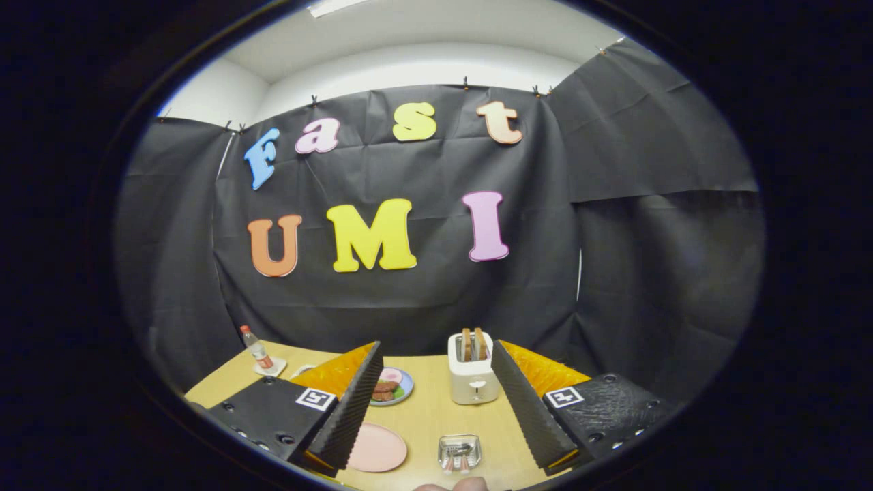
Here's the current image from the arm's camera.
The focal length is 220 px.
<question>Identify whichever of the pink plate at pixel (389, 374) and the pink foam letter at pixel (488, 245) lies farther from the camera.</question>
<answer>The pink foam letter</answer>
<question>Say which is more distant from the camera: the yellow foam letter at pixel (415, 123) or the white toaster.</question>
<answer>The yellow foam letter</answer>
